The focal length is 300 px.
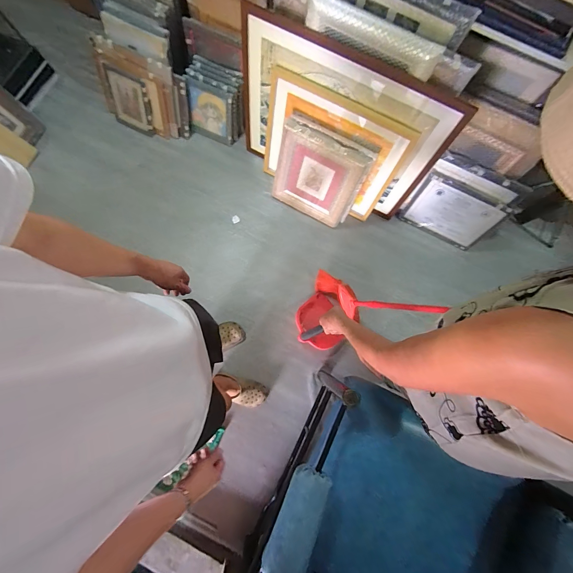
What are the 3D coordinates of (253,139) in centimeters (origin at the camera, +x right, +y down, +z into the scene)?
(-15.4, -69.7, 140.4)

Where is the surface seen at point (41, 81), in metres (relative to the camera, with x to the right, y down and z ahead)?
(-1.243, -1.042, 1.506)

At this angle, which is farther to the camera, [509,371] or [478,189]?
[478,189]

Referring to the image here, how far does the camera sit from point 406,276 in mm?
1397

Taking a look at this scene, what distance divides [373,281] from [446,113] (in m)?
0.713

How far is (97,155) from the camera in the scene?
150.5cm

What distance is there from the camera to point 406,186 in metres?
1.269

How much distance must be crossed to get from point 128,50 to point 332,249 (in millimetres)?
1234

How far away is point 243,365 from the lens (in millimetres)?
1330

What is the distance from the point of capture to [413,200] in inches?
54.60

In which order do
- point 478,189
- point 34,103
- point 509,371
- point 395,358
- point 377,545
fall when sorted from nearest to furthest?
point 509,371 < point 395,358 < point 377,545 < point 478,189 < point 34,103

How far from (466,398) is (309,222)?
1089 millimetres

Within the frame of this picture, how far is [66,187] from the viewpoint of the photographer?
143.7 cm

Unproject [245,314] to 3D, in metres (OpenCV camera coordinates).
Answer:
(-0.195, 0.131, 1.395)

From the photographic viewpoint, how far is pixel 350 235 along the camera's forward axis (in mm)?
1461

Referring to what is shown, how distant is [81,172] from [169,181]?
1.396ft

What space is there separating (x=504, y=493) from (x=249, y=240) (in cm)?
132.6

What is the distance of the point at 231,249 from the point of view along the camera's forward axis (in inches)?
57.63

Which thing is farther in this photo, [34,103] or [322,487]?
[34,103]

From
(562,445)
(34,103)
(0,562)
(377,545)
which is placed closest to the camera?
(0,562)

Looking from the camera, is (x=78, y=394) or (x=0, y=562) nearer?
(x=0, y=562)

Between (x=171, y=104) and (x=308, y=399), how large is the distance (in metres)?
1.496

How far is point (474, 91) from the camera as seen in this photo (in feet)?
3.486
